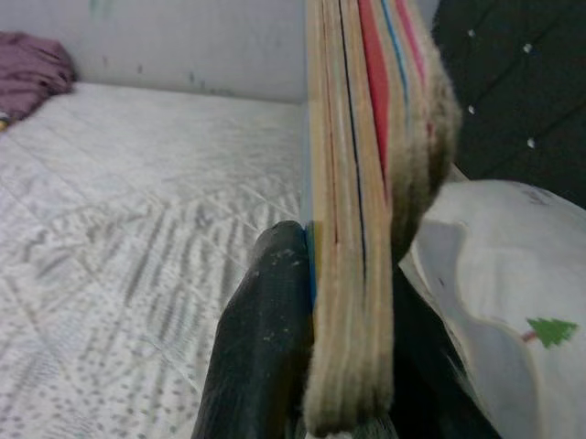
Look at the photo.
Estimate how far the surface at (179,133) lies from the surface at (556,304) in the physical scene.
Options: 0.95 meters | 0.44 meters | 2.06 meters
0.95 meters
Let me know the depth of the surface at (283,290).
Options: 0.07 meters | 0.04 meters
0.07 meters
What's the camera-distance offset of the surface at (561,157) beyond the surface at (556,304)?
Options: 0.30 meters | 0.15 meters
0.30 meters
Tell me the distance from the camera to the surface at (28,58).
Options: 1.17 meters | 0.60 meters | 0.31 meters
1.17 meters
Checking: how far is the surface at (28,58) from the surface at (561,157)?
Options: 1.50 meters | 0.76 meters
1.50 meters
